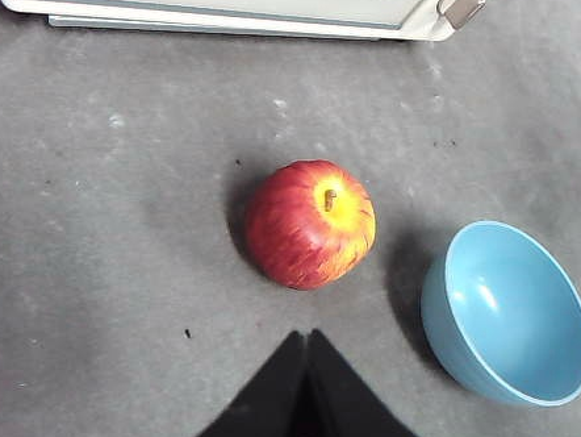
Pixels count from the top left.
> I want the one farther from the camera, the spot at (x=238, y=103) or the spot at (x=497, y=387).
the spot at (x=238, y=103)
> What is the distance between the camera and the spot at (x=554, y=431)?
16.6 in
> Estimate the distance from the camera to the spot at (x=548, y=311).
16.3 in
